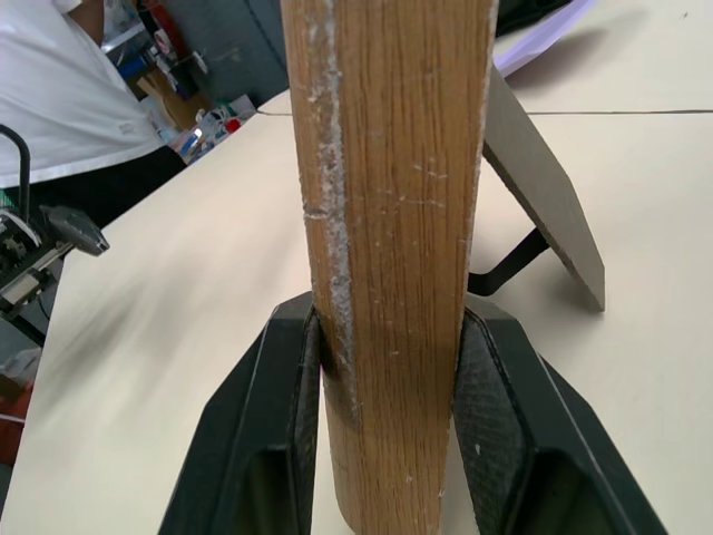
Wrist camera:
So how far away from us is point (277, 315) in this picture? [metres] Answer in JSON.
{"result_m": 0.082}

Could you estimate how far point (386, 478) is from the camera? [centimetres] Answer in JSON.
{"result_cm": 9.8}

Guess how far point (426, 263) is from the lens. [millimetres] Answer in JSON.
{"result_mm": 72}

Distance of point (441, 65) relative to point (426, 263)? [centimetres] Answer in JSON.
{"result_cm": 3.0}

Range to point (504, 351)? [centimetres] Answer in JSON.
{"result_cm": 7.0}

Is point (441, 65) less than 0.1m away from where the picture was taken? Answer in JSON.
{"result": true}

